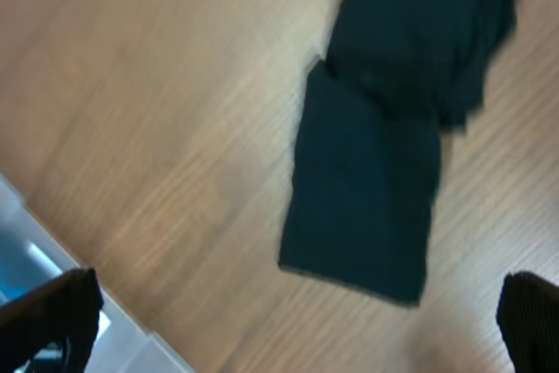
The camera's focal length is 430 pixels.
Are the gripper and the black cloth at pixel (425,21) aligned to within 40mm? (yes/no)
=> No.
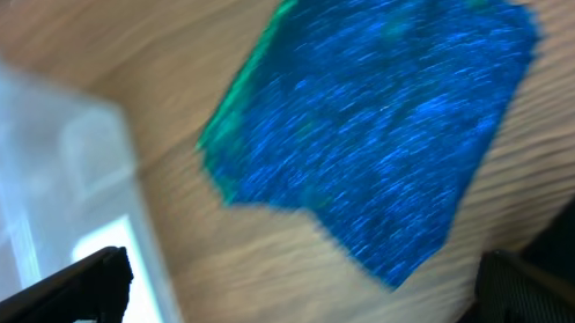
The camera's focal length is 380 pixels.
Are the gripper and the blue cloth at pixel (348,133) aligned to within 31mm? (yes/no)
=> No.
